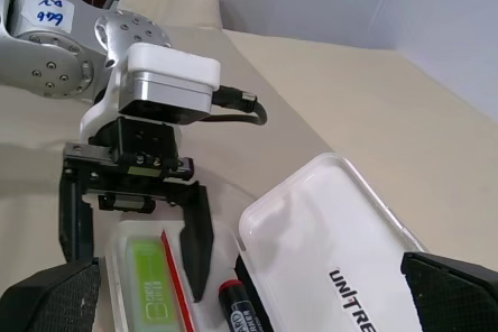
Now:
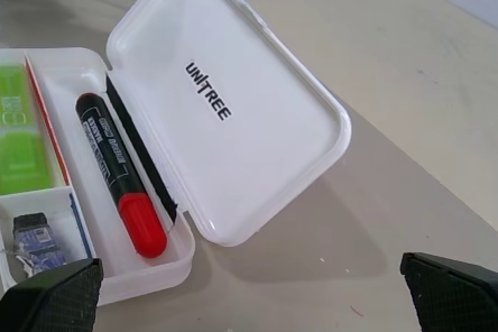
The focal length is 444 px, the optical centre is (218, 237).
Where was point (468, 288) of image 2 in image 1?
on the gripper
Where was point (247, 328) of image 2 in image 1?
out of view
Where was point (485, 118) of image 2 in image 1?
out of view
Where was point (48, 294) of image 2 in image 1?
on the gripper
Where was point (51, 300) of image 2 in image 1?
on the gripper
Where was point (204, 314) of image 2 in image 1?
out of view
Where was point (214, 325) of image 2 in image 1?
out of view
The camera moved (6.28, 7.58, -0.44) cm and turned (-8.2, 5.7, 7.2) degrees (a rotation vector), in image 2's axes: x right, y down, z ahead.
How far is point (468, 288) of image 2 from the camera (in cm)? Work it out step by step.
In image 1: it moves with the camera, so can't triangulate
Depth ≈ 7.7 cm
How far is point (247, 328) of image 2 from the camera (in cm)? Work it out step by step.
In image 1: out of view, so can't triangulate
Depth ≈ 21.7 cm
